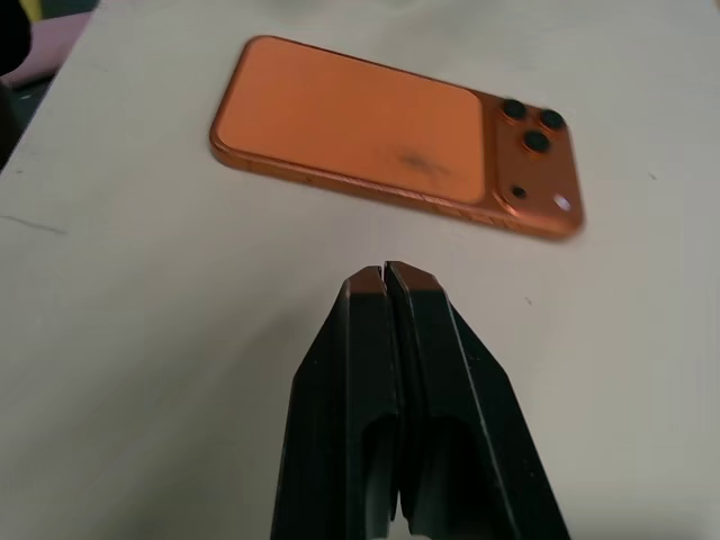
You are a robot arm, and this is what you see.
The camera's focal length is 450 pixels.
As seen in the photo, which lies farther from the camera: point 246,201 or point 394,507?
a. point 394,507
b. point 246,201
b.
Guess how far point 397,376 is from the lens.
a. 6 centimetres
b. 13 centimetres
a.
Measure the straight-line distance from point 512,171 to point 91,231.
a. 14 centimetres
b. 7 centimetres
a.
Where along the depth axis is point 91,231, counting from the camera?
a. 13 centimetres
b. 8 centimetres
c. 5 centimetres
a.
